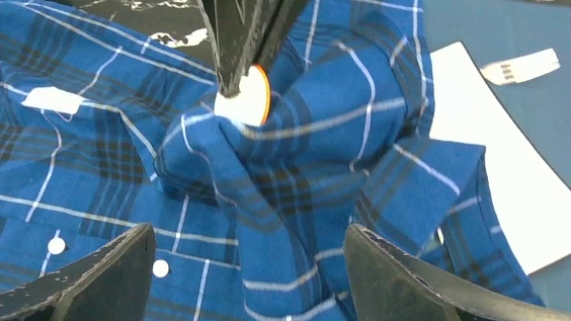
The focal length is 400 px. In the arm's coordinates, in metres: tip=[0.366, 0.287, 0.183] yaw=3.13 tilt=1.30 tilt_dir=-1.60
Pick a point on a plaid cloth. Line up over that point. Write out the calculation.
Plaid cloth: pixel (250, 208)
Where the gripper would land: (234, 298)
Gap right in the picture ≈ 0.005 m
Gap up in the picture ≈ 0.032 m
Picture right, in the arm's axes = (cos(yaw), sin(yaw)) = (cos(3.13), sin(3.13)) = (-1.000, 0.012)
Picture up, in the arm's axes = (-sin(yaw), cos(yaw)) = (-0.012, -1.000)
Move = gap right * picture right + gap up * picture up = 0.005 * (-1.000, 0.012) + 0.032 * (-0.012, -1.000) = (-0.005, -0.032) m
Target = tip + move = (0.366, 0.287) + (-0.005, -0.032) = (0.361, 0.255) m
Distance to move = sqrt((-0.005)^2 + (-0.032)^2) = 0.032 m
Lined up to begin with (within 0.02 m)? 0.032 >= 0.02, so no
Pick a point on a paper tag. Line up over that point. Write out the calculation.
Paper tag: pixel (43, 97)
Where the gripper would land: (234, 298)
Gap right in the picture ≈ -0.165 m
Gap up in the picture ≈ 0.158 m
Picture right, in the arm's axes = (cos(yaw), sin(yaw)) = (cos(3.13), sin(3.13)) = (-1.000, 0.012)
Picture up, in the arm's axes = (-sin(yaw), cos(yaw)) = (-0.012, -1.000)
Move = gap right * picture right + gap up * picture up = -0.165 * (-1.000, 0.012) + 0.158 * (-0.012, -1.000) = (0.163, -0.160) m
Target = tip + move = (0.366, 0.287) + (0.163, -0.160) = (0.529, 0.127) m
Distance to move = sqrt(0.163^2 + (-0.160)^2) = 0.228 m
Lined up to begin with (within 0.02 m)? 0.228 >= 0.02, so no
